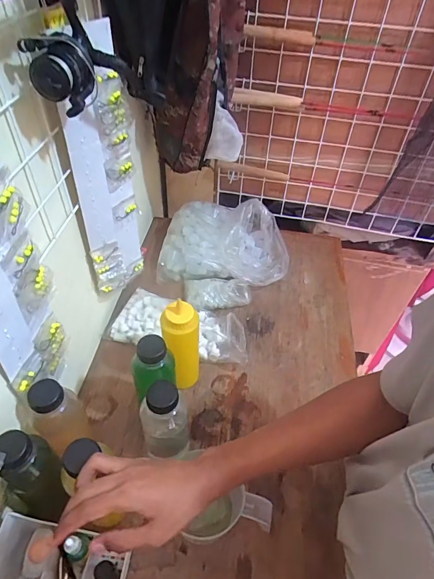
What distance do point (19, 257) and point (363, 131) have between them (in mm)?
726

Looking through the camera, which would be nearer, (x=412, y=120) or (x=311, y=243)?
(x=412, y=120)

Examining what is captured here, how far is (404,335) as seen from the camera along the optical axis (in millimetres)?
1465

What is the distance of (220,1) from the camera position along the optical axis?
0.577 meters

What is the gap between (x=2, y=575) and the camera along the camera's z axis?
1.453ft

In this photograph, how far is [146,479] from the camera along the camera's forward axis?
1.202 ft

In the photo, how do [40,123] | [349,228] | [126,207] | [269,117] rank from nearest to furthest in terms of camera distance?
[40,123], [126,207], [269,117], [349,228]

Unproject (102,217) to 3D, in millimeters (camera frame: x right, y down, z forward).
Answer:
(-179, -111, 592)

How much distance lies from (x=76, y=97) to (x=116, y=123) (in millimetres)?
117

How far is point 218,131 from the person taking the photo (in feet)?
2.382

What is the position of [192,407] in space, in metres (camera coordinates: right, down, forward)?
(-0.043, 0.203, 0.656)

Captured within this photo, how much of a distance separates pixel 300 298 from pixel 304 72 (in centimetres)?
45.8

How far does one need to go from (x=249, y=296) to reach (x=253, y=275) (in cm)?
4.5

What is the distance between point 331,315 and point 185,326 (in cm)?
37.8

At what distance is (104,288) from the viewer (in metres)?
0.691

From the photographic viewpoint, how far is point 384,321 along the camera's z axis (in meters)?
1.221

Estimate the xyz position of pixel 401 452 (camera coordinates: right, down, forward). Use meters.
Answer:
(0.153, 0.135, 0.316)

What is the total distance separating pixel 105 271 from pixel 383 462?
0.496m

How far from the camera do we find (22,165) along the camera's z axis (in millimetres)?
428

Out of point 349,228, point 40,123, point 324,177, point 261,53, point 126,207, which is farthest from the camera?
point 349,228

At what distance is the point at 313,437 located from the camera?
39.3cm

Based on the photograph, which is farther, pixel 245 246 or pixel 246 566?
pixel 245 246
